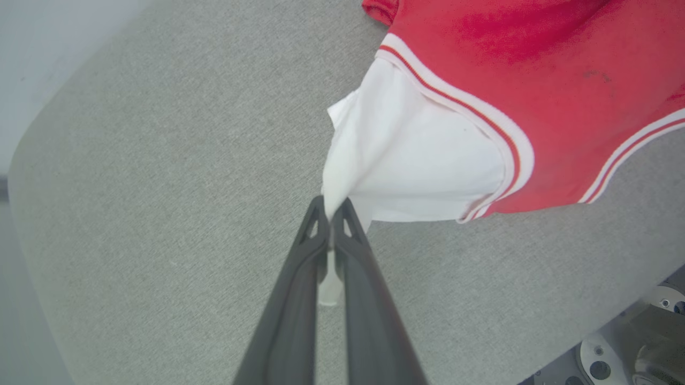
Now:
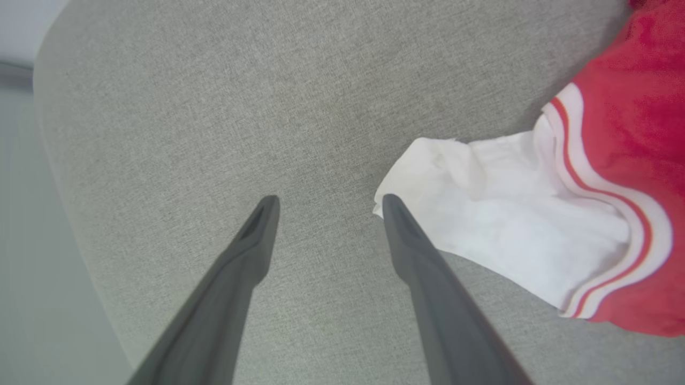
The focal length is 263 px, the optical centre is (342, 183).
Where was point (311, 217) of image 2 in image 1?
[202, 222]
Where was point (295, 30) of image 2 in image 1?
[175, 101]
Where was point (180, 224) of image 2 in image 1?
[113, 258]
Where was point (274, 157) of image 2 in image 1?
[171, 186]
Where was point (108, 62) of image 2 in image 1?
[59, 154]
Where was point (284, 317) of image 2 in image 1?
[198, 313]
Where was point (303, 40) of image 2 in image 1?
[181, 105]
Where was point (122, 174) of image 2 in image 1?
[70, 232]
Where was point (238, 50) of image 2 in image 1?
[142, 122]
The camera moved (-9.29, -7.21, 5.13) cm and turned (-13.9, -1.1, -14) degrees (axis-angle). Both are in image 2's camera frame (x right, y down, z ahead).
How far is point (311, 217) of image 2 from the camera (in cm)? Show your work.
Same point in image 1: (202, 222)
Lens distortion: small
Without the rotation = (202, 222) rotated by (13.9, 1.1, 14) degrees = (210, 124)
Disparity in x = 210 − 311 = -101 px
Pixels from centre = 210 − 342 = -132 px
Depth = (focal length × move right − pixels from centre × move ahead) / disparity = (263 × (-9.29) − (-132) × 5.13) / (-101) = (-2443.27 − (-677.16)) / (-101) = -1766.11 / (-101) = 17.5 cm
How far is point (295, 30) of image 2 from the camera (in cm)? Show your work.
Same point in image 1: (175, 101)
Lens distortion: small
Without the rotation = (175, 101) rotated by (13.9, 1.1, 14) degrees = (196, -19)
Disparity in x = 196 − 295 = -99 px
Pixels from centre = 196 − 342 = -146 px
Depth = (focal length × move right − pixels from centre × move ahead) / disparity = (263 × (-9.29) − (-146) × 5.13) / (-99) = (-2443.27 − (-748.98)) / (-99) = -1694.29 / (-99) = 17.1 cm
